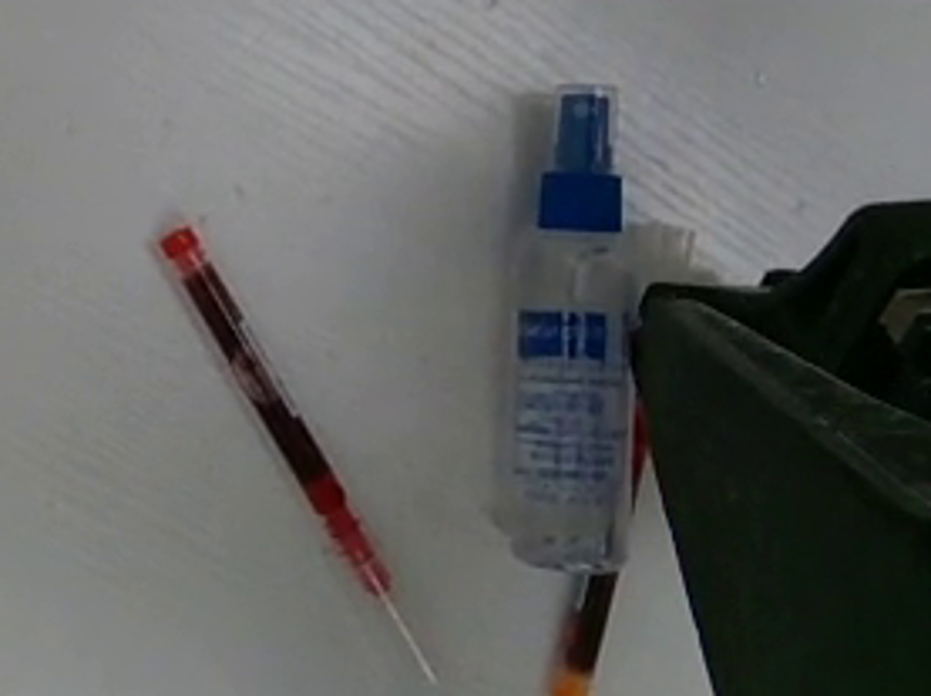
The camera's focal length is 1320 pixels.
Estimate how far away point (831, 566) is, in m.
0.10
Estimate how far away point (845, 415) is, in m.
0.10
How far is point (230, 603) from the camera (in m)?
0.35
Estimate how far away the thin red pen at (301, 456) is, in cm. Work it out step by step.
Real size ≈ 14.5 cm
Opposite edges: (171, 229), (431, 681)
Size in the image = √((431 − 171)² + (681 − 229)²) = 521 px
Depth = focal length × real size / size in the image = 1320 × 14.5 / 521 = 36.7 cm
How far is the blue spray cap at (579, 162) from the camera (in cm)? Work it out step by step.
Real size ≈ 3.9 cm
Opposite edges: (579, 89), (579, 230)
Size in the image = 230 − 89 = 141 px
Depth = focal length × real size / size in the image = 1320 × 3.9 / 141 = 36.5 cm
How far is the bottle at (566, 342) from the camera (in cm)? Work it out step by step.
Real size ≈ 13.0 cm
Opposite edges: (563, 570), (571, 89)
Size in the image = √((571 − 563)² + (570 − 89)²) = 481 px
Depth = focal length × real size / size in the image = 1320 × 13.0 / 481 = 35.7 cm
